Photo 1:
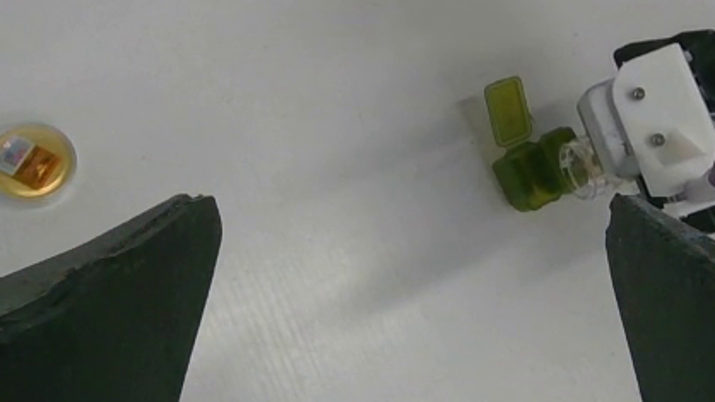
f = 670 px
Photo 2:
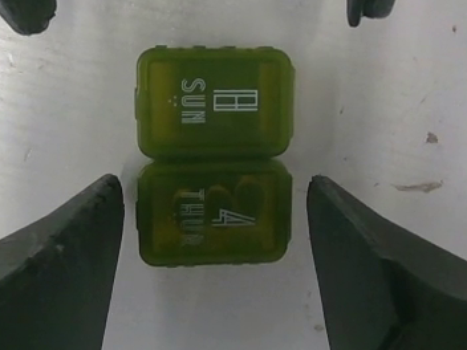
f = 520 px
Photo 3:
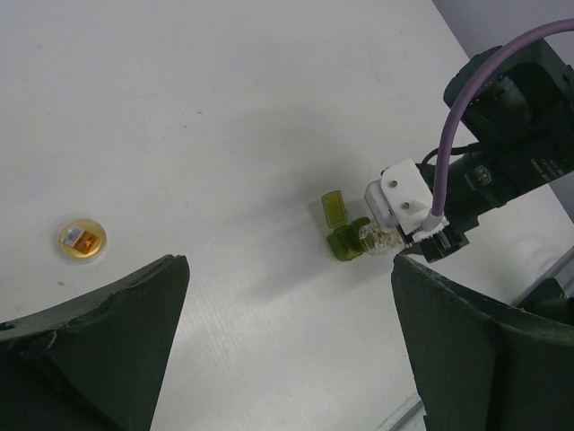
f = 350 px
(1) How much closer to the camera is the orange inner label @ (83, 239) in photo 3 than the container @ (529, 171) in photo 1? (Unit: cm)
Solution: 10.2
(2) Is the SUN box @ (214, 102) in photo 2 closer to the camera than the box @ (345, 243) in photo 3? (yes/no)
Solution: yes
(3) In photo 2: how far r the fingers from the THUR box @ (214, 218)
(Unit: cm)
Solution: 1.4
